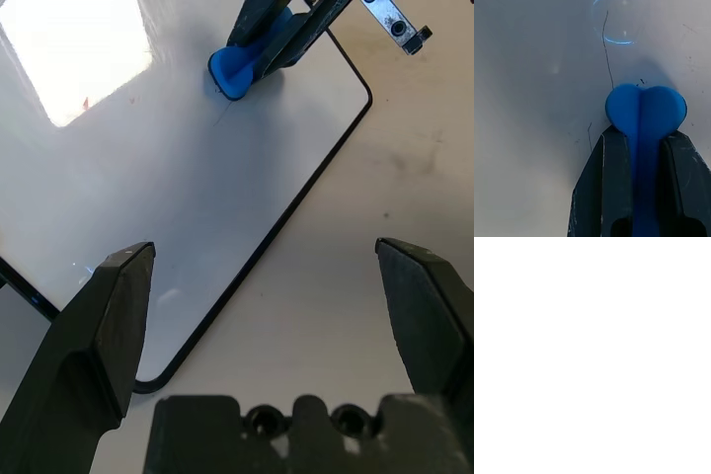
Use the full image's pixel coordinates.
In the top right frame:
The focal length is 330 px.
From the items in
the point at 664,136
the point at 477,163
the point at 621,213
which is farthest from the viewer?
the point at 477,163

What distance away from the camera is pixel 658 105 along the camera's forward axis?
109 mm

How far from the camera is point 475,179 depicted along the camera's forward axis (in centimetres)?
15.4

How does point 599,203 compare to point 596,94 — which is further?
point 596,94

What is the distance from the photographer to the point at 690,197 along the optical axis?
0.272ft

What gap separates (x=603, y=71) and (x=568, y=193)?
59 mm

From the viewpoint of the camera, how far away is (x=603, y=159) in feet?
0.318

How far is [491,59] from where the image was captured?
13.8 centimetres

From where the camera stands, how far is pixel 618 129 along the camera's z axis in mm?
110

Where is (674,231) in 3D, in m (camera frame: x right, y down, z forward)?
(0.021, 0.029, 0.082)

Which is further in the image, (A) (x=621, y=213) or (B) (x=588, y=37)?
(B) (x=588, y=37)

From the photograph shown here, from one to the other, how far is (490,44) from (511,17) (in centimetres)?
1.4

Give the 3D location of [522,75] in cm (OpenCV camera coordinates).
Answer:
(-2.9, -1.8, 13.9)

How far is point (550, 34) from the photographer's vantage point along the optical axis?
5.20 inches

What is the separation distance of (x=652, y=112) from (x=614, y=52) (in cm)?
3.3

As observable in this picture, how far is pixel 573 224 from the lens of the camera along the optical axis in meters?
0.080

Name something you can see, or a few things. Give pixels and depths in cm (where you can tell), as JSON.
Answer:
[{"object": "blue eraser", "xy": [644, 108], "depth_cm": 11.2}, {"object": "faint bluish ring", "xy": [617, 15]}]

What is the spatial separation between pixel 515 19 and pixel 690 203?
9.8 cm
